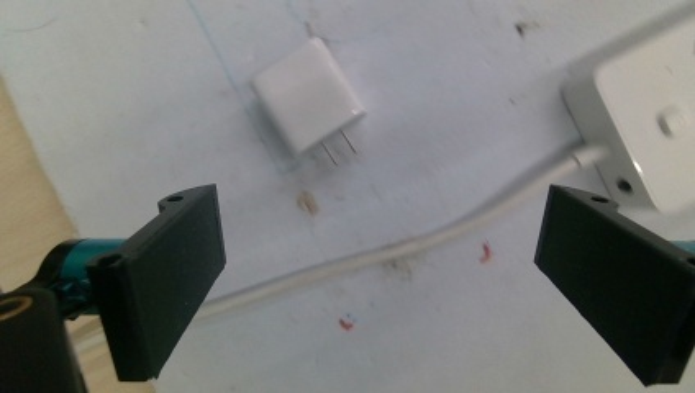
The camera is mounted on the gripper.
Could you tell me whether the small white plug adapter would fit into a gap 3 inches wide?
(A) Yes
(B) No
A

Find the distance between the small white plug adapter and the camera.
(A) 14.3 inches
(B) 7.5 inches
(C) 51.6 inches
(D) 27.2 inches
B

